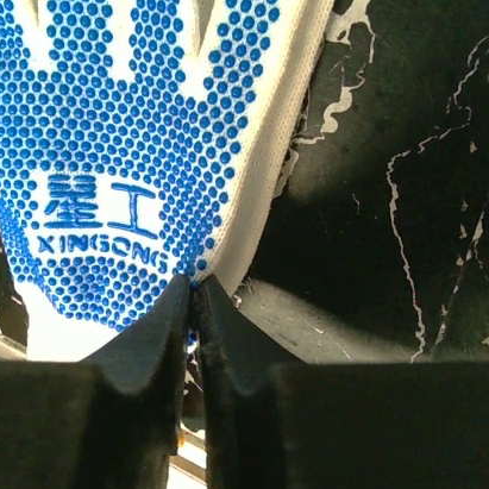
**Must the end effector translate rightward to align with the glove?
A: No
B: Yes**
A

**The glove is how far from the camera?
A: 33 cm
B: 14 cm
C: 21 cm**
B

